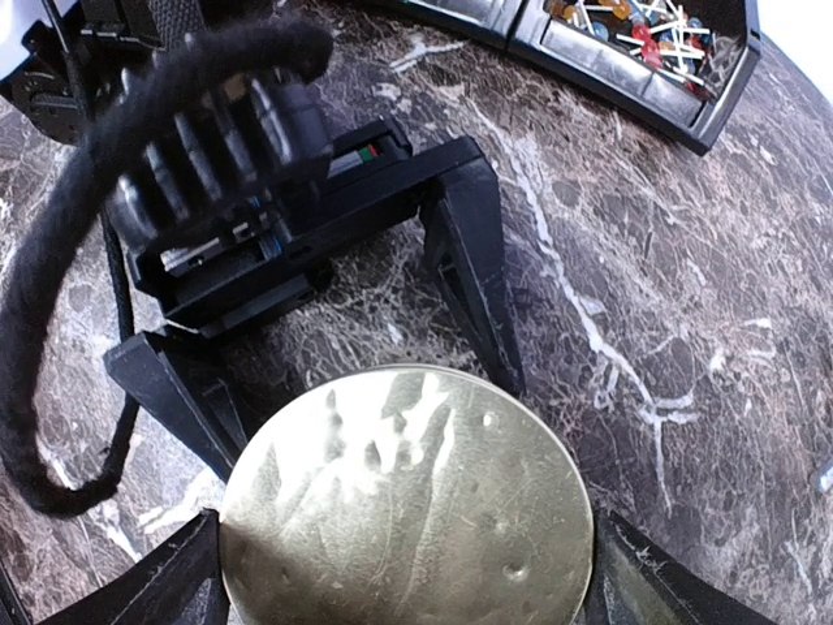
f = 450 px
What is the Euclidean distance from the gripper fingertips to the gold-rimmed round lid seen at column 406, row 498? 1.7 cm.
